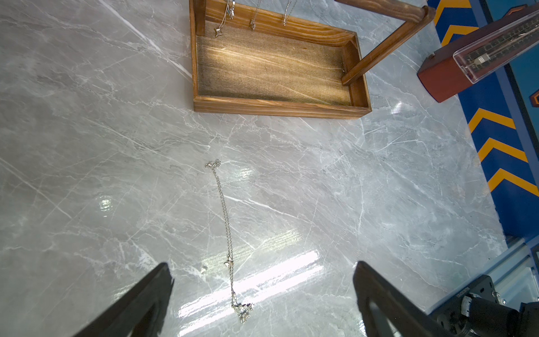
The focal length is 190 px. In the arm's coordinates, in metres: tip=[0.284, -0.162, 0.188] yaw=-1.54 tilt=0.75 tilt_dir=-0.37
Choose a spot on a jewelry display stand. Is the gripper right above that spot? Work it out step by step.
Jewelry display stand: at (290, 70)
Where the gripper would land: (220, 233)
Offset right in the image: about 0.113 m
Offset up in the image: about 0.255 m
Image right, in the arm's axes = (cos(yaw), sin(yaw)) = (cos(-1.54), sin(-1.54)) = (0.031, -1.000)
Image up, in the arm's axes = (-sin(yaw), cos(yaw)) = (1.000, 0.031)
Move = offset right * image right + offset up * image up = 0.113 * (0.031, -1.000) + 0.255 * (1.000, 0.031) = (0.259, -0.105) m
Target = tip + move = (0.284, -0.162) + (0.259, -0.105) = (0.543, -0.267) m
Distance to move = sqrt(0.259^2 + (-0.105)^2) = 0.279 m
Lined up (within 0.02 m)? 0.279 >= 0.02, so no
